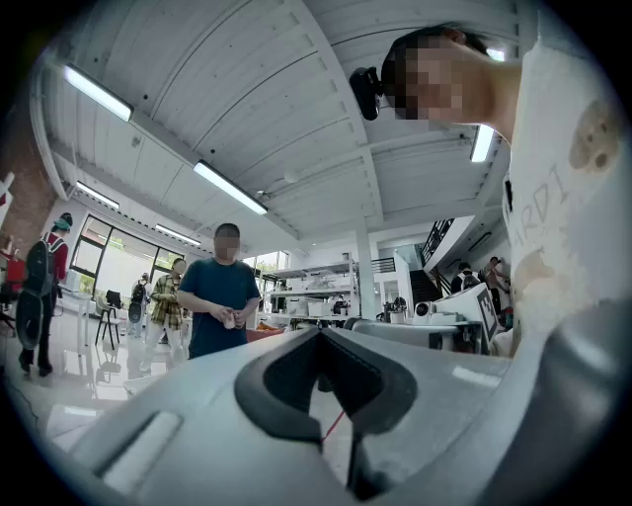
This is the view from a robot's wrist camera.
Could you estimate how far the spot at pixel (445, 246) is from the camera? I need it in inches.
146.1 inches
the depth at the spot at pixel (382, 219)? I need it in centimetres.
258.3 centimetres
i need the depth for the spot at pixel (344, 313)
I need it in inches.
80.6 inches
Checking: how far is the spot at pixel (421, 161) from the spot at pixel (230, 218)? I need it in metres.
3.593 metres
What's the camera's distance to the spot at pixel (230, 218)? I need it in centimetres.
294.6 centimetres
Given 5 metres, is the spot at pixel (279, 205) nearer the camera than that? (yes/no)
yes
